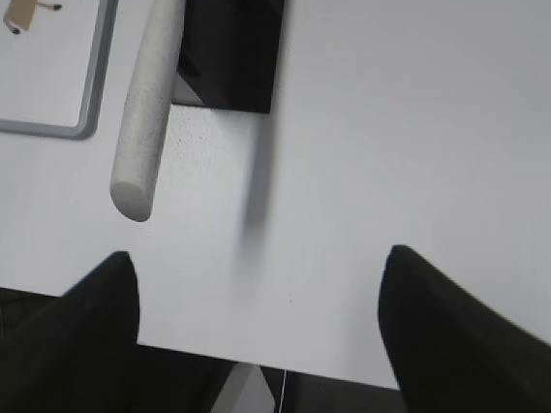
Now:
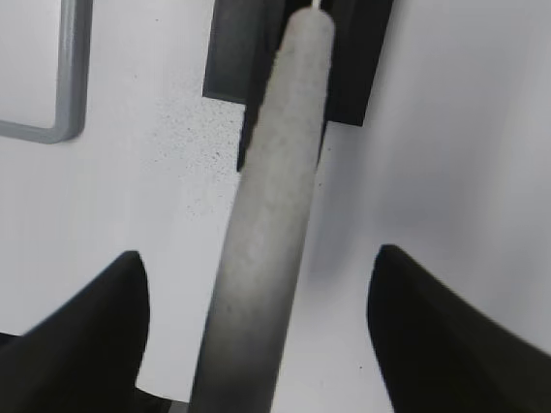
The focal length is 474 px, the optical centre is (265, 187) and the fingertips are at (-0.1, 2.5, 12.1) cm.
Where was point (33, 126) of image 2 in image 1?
[63, 126]
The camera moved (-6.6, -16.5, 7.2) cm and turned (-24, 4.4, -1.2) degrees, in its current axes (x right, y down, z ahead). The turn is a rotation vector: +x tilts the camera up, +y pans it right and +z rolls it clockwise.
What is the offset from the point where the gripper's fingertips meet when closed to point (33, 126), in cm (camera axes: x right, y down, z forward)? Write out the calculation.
In image 1: (63, 126)
Lens distortion: small
With the camera's turn undone = (63, 126) rotated by (24, -4.4, 1.2) degrees = (-17, -116)
Shift in y = -116 − 126 = -242 px
Pixels from centre = -116 − 187 = -303 px
Depth = (focal length × move down − pixels from centre × move ahead) / shift = (474 × (-16.5) − (-303) × 7.2) / (-242) = (-7821 − (-2181.6)) / (-242) = -5639.4 / (-242) = 23.3 cm
Right of the camera = (x − centre x) × depth / focal length = (33 − 265) × 23.3 / 474 = -11.4 cm
Down from the camera = (y − centre y) × depth / focal length = (126 − 187) × 23.3 / 474 = -3.0 cm
Offset = (right, down, depth) − fingertips = (-11.4, -3.0, 23.3) − (-0.1, 2.5, 12.1) = (-11.3, -5.5, 11.2) cm
Between the fingers? no
